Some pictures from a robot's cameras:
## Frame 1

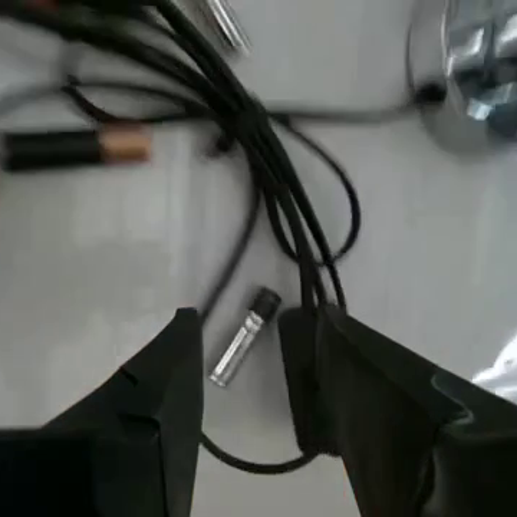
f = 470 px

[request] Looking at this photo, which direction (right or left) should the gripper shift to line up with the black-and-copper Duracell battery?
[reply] left
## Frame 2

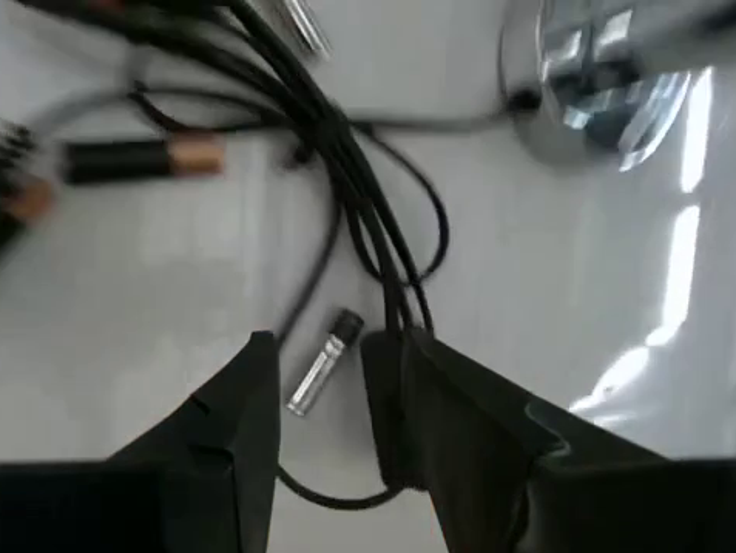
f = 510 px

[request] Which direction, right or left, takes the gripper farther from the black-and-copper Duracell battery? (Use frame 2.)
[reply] right
